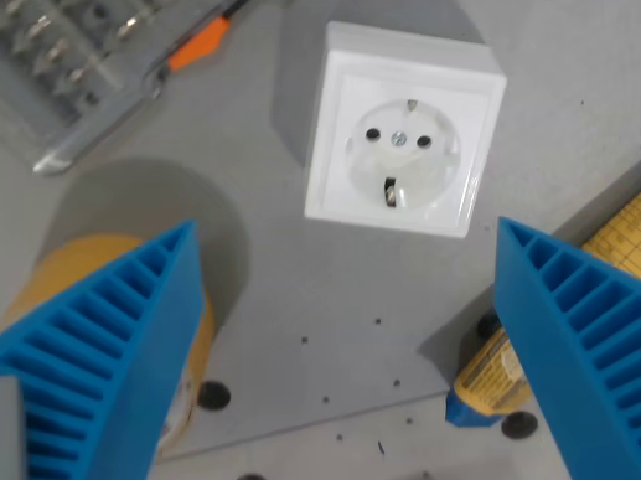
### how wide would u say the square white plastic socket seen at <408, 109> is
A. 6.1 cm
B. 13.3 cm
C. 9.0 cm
A

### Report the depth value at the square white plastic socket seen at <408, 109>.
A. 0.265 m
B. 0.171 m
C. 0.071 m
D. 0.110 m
A

